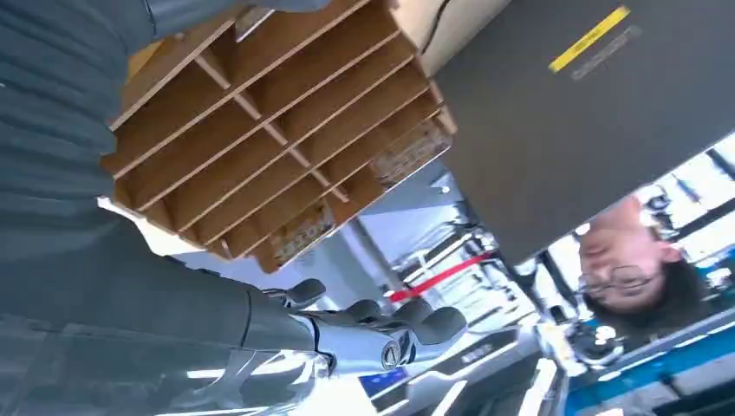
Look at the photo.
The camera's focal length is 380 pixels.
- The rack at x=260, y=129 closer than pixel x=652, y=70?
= yes
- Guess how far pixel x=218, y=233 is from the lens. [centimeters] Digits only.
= 28.2
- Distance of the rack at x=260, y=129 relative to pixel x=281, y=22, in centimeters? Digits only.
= 7.2
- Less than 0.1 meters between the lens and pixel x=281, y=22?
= no
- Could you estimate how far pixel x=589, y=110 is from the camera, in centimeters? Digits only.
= 34.5
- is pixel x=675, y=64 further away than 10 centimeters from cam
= yes
